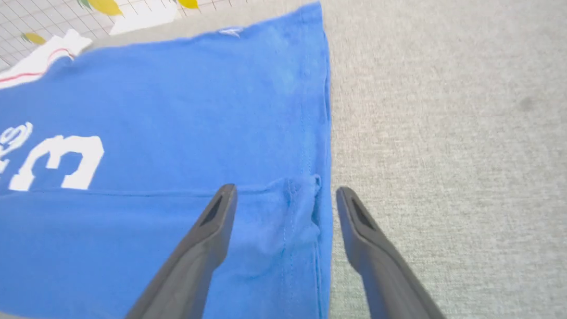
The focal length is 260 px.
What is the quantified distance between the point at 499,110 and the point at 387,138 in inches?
2.89

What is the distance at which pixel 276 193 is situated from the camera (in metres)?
0.158

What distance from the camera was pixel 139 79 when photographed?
24.7 centimetres

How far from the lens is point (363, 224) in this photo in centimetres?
8.8

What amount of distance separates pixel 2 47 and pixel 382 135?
139.7cm

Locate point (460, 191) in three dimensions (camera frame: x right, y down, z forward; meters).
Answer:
(0.099, 0.018, 0.144)

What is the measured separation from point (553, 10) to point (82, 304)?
0.411 m

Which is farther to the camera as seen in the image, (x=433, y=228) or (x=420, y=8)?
(x=420, y=8)

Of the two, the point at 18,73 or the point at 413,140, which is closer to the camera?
the point at 413,140

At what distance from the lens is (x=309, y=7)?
0.766 feet

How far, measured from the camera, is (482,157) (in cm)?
15.1

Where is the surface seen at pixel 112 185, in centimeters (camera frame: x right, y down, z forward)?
(-12.7, 1.9, 18.6)

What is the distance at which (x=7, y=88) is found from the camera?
305 millimetres

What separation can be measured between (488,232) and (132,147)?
241 mm

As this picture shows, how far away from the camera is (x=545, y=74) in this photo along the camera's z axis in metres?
0.174

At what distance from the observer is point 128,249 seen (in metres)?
0.157

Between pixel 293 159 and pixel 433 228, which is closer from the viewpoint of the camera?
pixel 433 228
